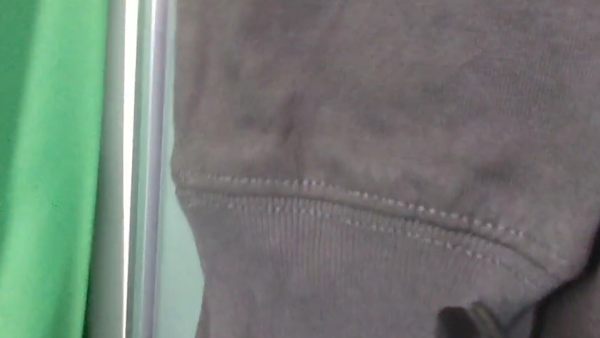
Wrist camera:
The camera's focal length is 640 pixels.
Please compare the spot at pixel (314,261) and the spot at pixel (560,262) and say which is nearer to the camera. the spot at pixel (560,262)
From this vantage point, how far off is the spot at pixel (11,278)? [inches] ~7.6 in
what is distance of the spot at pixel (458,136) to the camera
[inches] ~5.0 in
